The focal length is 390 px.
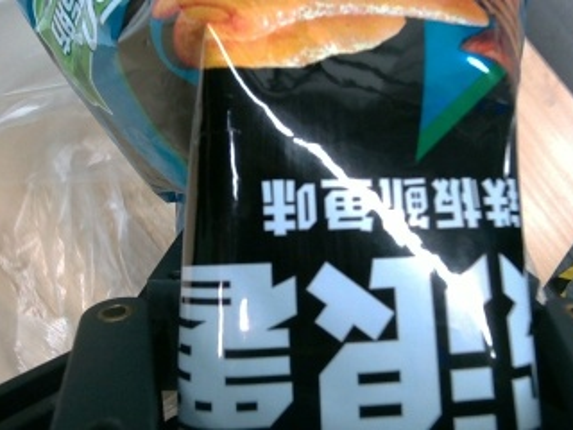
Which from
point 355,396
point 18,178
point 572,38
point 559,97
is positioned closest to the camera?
point 355,396

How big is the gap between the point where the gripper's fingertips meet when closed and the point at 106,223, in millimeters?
145

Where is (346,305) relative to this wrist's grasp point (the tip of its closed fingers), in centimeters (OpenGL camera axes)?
(-0.1, -0.6, 5.0)

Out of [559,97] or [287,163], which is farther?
[559,97]

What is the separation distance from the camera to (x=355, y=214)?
63 mm

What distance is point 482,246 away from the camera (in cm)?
6.4

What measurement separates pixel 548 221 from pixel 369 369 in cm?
32.8

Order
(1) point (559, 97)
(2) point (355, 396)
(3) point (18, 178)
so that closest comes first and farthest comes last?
(2) point (355, 396) → (3) point (18, 178) → (1) point (559, 97)

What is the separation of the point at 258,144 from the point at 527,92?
0.383m

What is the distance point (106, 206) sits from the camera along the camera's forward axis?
0.212 metres

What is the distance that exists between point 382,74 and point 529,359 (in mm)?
54

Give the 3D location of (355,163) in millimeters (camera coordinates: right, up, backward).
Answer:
(11, 8, -64)

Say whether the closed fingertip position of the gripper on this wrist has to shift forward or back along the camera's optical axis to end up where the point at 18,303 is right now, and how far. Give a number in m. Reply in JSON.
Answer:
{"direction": "forward", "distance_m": 0.076}

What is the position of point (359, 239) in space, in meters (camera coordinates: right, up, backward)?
(0.012, -0.004, -0.063)

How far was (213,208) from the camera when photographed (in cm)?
6.3

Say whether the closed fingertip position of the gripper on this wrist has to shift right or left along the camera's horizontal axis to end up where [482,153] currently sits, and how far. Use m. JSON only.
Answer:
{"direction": "right", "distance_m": 0.023}

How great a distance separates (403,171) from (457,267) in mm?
18

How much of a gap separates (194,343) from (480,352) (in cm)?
4.7

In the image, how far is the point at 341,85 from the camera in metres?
0.065

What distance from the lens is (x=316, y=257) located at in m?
0.062

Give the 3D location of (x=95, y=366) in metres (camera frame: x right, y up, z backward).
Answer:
(-0.030, -0.024, -0.062)

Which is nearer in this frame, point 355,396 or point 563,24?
point 355,396

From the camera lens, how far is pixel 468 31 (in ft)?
0.213

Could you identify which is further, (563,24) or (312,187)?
(563,24)

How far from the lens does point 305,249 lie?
0.205ft

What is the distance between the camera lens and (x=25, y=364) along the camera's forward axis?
0.181 meters
